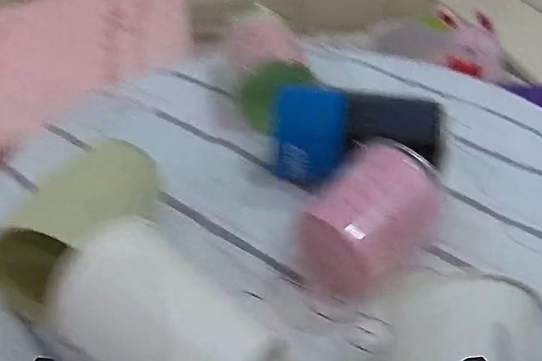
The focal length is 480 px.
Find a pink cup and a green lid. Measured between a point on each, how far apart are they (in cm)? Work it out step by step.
Pink cup: pixel (376, 212), depth: about 22.9 cm
Green lid: pixel (256, 98), depth: about 33.9 cm
Difference across the image: about 10.5 cm
Depth difference = 33.9 - 22.9 = 11.0 cm
Straight-line distance = sqrt(difference across the image^2 + depth difference^2) = sqrt(10.5^2 + 11.0^2) = 15.2 cm
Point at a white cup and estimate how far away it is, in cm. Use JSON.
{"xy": [132, 303], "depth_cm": 18.3}
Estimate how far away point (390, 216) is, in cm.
23.0
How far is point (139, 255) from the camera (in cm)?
19.7
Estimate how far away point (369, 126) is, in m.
0.280
